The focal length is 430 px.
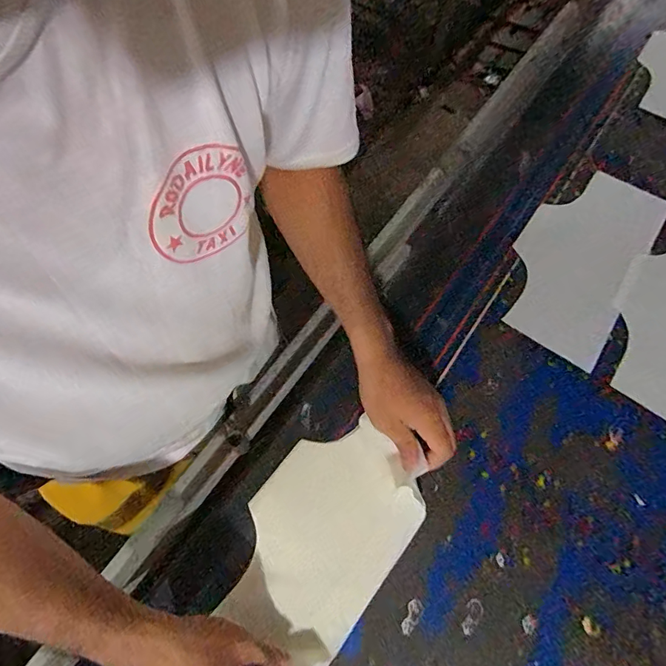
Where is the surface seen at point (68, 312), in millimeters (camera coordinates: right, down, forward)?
(-148, -11, 238)

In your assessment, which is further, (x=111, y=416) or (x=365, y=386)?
(x=365, y=386)

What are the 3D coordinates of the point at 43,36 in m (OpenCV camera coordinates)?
(-0.107, -0.110, 0.155)

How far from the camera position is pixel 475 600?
47.5 centimetres

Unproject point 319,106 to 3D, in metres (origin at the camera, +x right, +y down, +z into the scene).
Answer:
(-0.010, -0.181, 0.341)

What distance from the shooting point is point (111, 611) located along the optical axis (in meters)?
0.356

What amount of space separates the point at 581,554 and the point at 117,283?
0.547 metres

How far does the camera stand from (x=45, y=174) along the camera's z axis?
0.604 ft

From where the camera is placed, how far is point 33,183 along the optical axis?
0.183m

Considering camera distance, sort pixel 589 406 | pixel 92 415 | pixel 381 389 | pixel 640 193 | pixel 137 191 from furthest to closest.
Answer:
pixel 640 193 > pixel 589 406 > pixel 381 389 > pixel 92 415 > pixel 137 191

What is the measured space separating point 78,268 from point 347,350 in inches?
14.36

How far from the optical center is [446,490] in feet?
1.689

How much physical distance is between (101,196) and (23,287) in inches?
2.31

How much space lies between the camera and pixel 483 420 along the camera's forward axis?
1.806 ft

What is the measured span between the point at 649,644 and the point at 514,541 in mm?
154

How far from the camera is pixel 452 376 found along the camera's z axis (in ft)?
1.876

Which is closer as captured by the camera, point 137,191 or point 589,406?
point 137,191

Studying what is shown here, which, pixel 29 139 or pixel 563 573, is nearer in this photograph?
pixel 29 139

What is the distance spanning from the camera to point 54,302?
22.7 centimetres

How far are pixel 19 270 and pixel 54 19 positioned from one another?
0.108 m

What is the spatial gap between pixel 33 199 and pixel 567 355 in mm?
597

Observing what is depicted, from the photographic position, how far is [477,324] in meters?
0.600

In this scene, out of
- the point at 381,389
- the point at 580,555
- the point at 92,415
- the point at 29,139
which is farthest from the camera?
the point at 580,555
